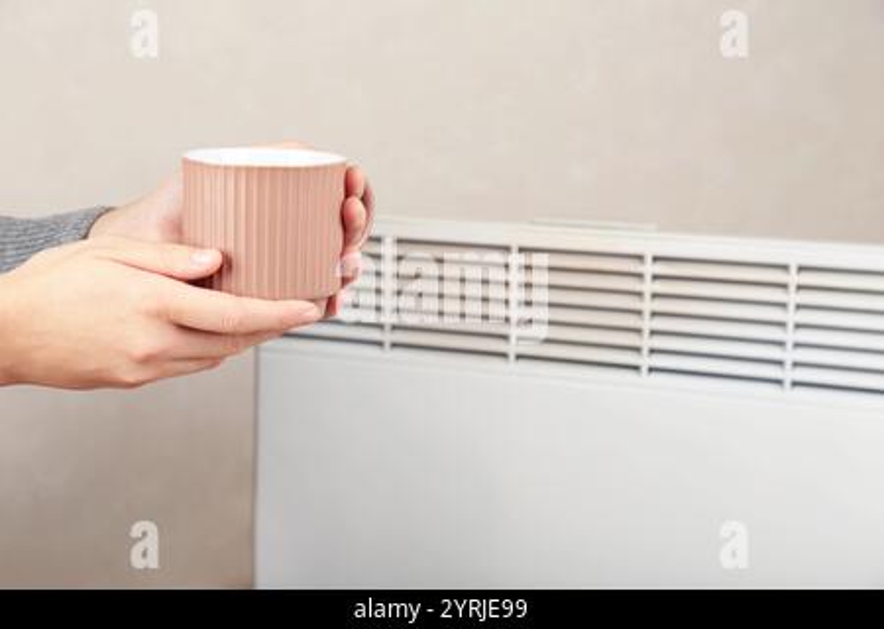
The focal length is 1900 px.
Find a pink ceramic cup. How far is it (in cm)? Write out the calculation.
Location: (268, 219)
Opposite edges: (183, 158), (340, 278)
Apparent size = √((340 − 183)² + (278 − 158)²) = 198 px
True size ≈ 9.9 cm
Distance = focal length × true size ÷ apparent size = 1900 × 9.9 ÷ 198 = 95.0 cm
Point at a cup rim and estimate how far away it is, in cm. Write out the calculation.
Location: (264, 158)
Opposite edges: (183, 156), (346, 160)
Apparent size = √((346 − 183)² + (160 − 156)²) = 163 px
True size ≈ 8.8 cm
Distance = focal length × true size ÷ apparent size = 1900 × 8.8 ÷ 163 = 102.6 cm
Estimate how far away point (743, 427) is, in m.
1.154
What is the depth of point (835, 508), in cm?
114.4
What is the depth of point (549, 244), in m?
1.180
